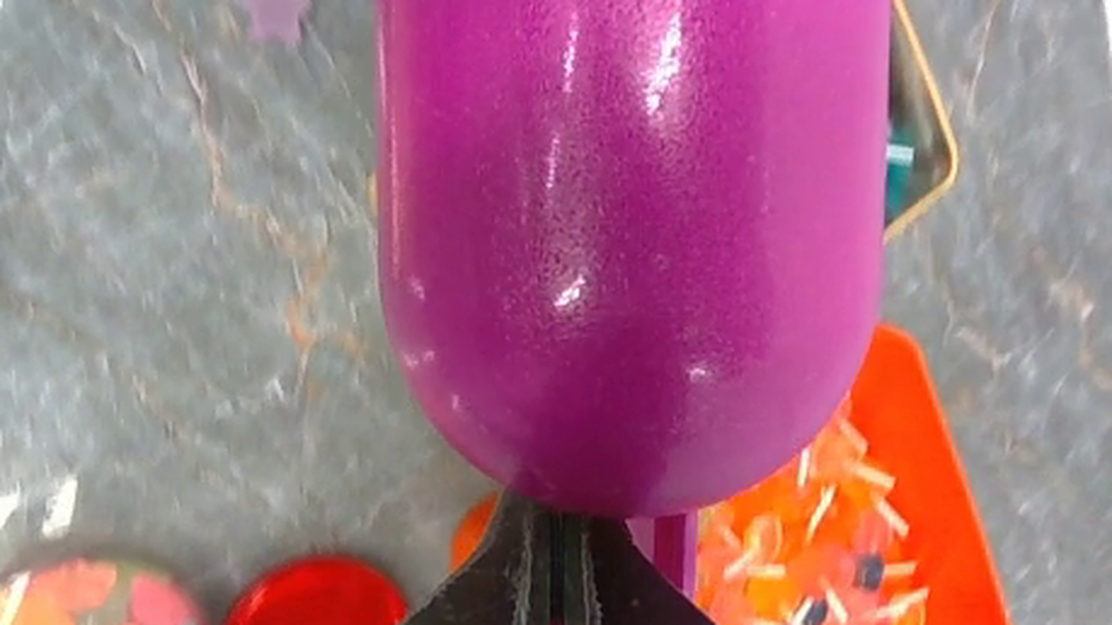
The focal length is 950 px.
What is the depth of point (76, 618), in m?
0.271
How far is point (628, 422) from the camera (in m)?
0.092
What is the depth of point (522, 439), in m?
0.096
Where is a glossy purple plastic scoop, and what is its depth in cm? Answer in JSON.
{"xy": [628, 144], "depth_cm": 8.4}
